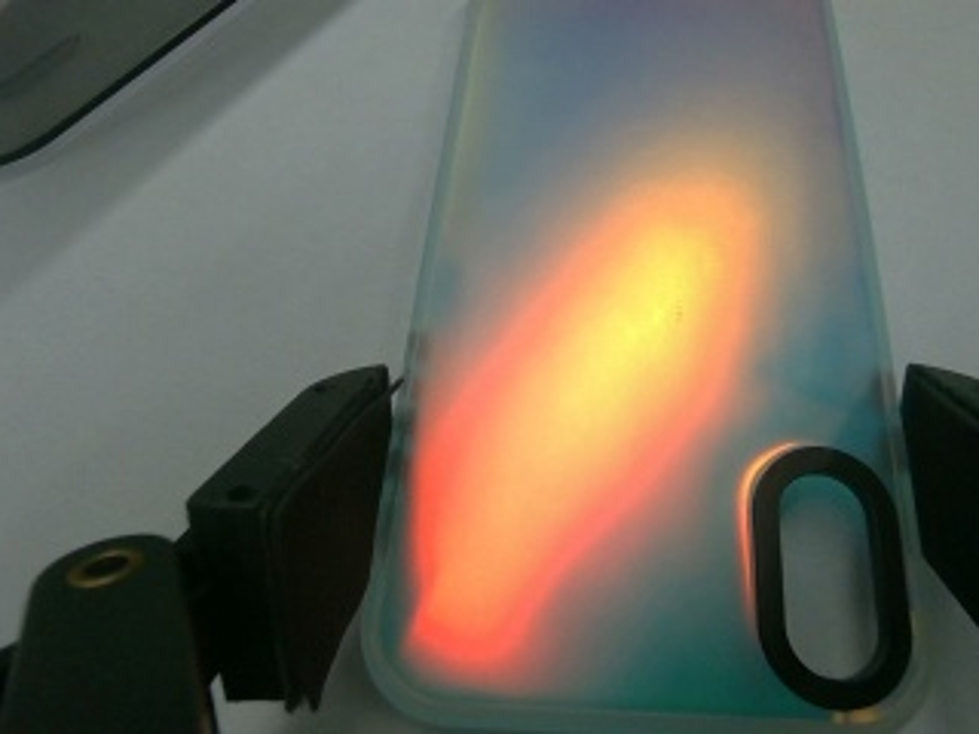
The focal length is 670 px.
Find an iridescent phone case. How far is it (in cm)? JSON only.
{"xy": [647, 402], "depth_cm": 9.3}
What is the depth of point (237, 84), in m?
0.139
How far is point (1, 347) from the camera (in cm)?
11.3
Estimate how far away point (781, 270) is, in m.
0.103
